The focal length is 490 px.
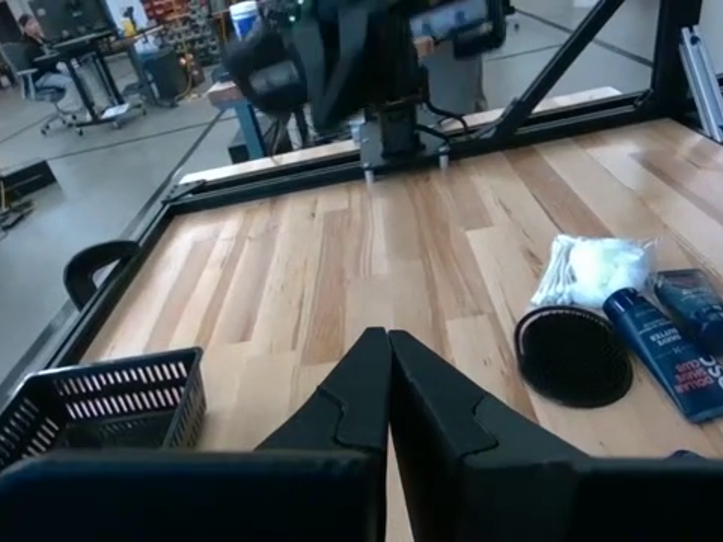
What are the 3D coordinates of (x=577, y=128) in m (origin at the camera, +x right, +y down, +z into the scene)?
(0.299, -0.197, 0.689)

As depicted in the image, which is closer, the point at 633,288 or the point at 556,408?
the point at 556,408

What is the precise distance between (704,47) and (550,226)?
333 mm

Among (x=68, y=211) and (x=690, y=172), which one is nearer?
(x=690, y=172)

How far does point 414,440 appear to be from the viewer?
7.9 centimetres

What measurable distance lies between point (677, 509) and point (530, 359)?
348mm

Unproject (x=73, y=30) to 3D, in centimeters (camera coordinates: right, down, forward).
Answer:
(-261.4, -217.7, 428.7)

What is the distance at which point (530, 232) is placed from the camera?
514 mm

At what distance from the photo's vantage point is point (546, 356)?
1.193 ft

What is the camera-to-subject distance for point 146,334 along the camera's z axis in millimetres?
494

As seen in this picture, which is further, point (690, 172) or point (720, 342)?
point (690, 172)

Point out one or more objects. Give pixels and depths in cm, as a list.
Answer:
- disc [577, 357]: 35.7 cm

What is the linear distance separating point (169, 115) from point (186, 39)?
0.74 m

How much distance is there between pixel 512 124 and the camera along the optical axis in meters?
0.69

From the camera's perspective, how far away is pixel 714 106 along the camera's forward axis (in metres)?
0.60

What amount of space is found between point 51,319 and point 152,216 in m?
1.99

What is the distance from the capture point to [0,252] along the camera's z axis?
315.0 centimetres

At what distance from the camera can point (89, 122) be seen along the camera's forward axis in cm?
486.8
